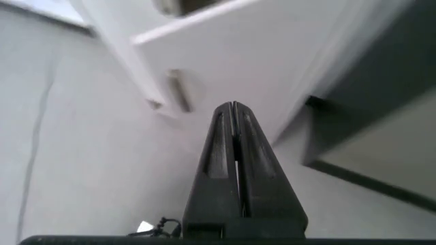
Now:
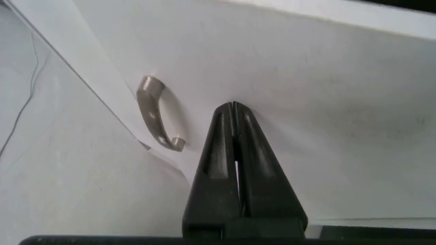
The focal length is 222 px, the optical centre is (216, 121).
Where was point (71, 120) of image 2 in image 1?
[91, 92]
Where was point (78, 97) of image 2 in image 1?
[93, 73]
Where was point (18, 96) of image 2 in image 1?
[43, 79]
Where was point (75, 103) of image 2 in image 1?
[91, 79]
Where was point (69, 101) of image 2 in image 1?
[86, 78]
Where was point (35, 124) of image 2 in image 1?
[62, 99]
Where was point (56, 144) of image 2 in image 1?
[82, 112]
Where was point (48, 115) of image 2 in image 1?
[71, 90]
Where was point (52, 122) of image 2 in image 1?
[75, 96]
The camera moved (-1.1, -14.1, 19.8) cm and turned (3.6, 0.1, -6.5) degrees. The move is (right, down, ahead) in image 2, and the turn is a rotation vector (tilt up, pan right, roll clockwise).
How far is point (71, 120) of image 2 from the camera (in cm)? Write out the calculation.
Match in image 1: (91, 92)
Lens distortion: small
Corrected for the turn = (91, 92) rotated by (-3.6, -0.1, 6.5) degrees = (95, 92)
Shift in y = 92 - 120 = -28 px
Pixels from centre = 92 - 121 = -29 px
Depth = (focal length * move down - pixels from centre * move ahead) / shift = (222 * (-14.1) - (-29) * 19.8) / (-28) = (-3130.2 - (-574.2)) / (-28) = -2556 / (-28) = 91.3 cm
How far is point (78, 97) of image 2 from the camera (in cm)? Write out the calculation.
Match in image 1: (93, 73)
Lens distortion: small
Corrected for the turn = (93, 73) rotated by (-3.6, -0.1, 6.5) degrees = (100, 74)
Shift in y = 74 - 97 = -23 px
Pixels from centre = 74 - 121 = -47 px
Depth = (focal length * move down - pixels from centre * move ahead) / shift = (222 * (-14.1) - (-47) * 19.8) / (-23) = (-3130.2 - (-930.6)) / (-23) = -2199.6 / (-23) = 95.6 cm
